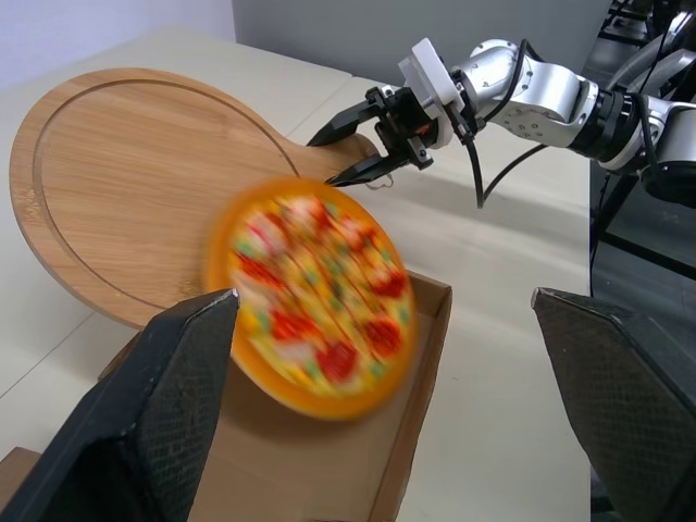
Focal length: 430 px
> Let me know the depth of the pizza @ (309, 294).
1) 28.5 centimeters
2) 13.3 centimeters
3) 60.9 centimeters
1
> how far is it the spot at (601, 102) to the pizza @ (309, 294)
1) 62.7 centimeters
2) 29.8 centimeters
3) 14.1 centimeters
2
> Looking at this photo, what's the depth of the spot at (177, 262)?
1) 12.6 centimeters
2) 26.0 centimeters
2
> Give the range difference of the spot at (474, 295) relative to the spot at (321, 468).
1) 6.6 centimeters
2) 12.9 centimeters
2
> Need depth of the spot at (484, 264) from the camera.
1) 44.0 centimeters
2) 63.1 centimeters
1
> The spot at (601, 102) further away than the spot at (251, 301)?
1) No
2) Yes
2
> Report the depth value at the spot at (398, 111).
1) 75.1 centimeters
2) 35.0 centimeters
2
